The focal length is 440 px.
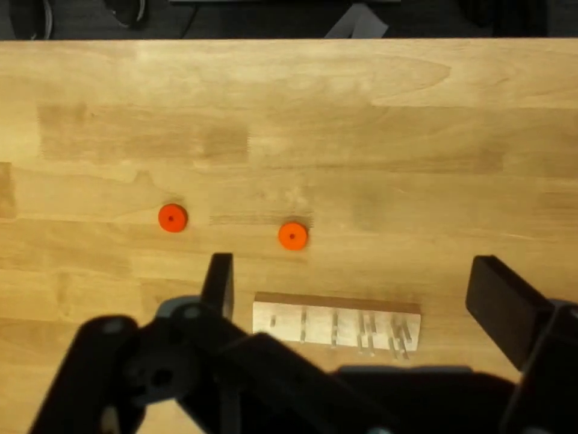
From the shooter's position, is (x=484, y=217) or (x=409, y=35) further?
(x=409, y=35)

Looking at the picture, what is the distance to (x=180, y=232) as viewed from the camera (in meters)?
0.573

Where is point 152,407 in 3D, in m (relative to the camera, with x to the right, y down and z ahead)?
(-0.206, 0.288, 0.656)

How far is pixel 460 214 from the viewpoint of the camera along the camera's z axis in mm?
541

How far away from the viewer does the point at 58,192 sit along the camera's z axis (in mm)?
571

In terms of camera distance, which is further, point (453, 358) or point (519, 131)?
point (453, 358)

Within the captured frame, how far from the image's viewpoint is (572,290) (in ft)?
1.824

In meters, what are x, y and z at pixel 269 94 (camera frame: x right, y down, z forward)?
(-0.023, -0.143, 0.519)

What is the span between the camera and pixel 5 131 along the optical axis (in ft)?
1.818

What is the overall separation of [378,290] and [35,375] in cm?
52.6

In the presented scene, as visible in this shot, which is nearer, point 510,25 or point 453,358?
point 453,358

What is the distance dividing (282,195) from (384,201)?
12.4cm

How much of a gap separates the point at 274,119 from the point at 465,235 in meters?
0.269

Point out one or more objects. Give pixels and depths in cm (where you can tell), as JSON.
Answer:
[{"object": "worktop", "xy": [392, 132], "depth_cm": 52.1}, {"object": "wooden platform", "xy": [320, 323], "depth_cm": 58.2}, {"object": "redder ring", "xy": [173, 223]}, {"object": "orange ring", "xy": [294, 240]}]

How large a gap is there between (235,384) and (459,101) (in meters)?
0.491

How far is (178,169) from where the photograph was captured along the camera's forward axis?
1.808 feet

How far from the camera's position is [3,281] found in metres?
0.613

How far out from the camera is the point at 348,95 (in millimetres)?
513
